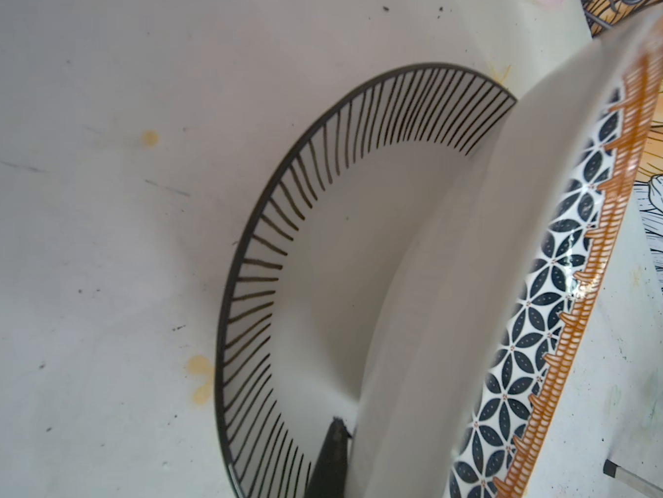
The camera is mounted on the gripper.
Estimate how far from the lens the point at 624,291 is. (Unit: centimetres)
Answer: It's 34.7 centimetres away.
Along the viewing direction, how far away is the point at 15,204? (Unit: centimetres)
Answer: Estimated at 10.1 centimetres.
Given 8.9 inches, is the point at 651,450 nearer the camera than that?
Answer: no
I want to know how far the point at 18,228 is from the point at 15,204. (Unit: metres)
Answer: Best guess: 0.006 metres.
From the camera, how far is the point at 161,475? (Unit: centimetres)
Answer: I'd estimate 12.7 centimetres.
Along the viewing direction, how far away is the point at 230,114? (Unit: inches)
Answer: The point at 230,114 sits about 5.0 inches away.
